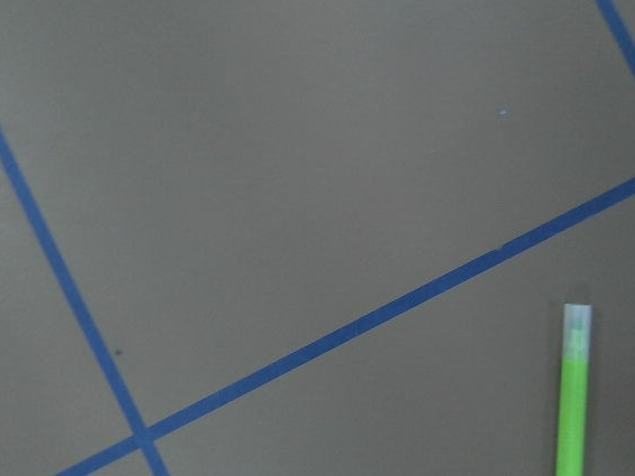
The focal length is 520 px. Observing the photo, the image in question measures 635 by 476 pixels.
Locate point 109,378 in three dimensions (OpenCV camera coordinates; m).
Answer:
(-0.142, 0.096, 0.353)

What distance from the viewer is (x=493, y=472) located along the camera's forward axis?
0.343 m

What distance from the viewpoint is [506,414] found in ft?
1.128

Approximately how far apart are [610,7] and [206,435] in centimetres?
39.4

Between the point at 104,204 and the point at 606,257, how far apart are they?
1.111 ft

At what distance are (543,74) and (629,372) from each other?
20.6cm

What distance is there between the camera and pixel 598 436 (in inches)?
13.44

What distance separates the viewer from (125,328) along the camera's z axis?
1.159 ft

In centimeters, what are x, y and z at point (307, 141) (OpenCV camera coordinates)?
(-0.7, -6.5, 35.2)

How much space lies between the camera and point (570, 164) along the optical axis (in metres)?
0.346

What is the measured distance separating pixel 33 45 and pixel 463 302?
13.49 inches

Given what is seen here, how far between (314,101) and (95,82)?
0.150 metres

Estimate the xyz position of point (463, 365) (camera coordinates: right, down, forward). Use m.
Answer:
(0.097, 0.085, 0.345)

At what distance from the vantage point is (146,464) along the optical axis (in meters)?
0.351

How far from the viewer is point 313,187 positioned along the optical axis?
0.351 meters

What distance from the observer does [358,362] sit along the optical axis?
348mm

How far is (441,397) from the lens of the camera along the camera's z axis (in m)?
0.345

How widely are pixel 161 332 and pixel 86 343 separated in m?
0.053
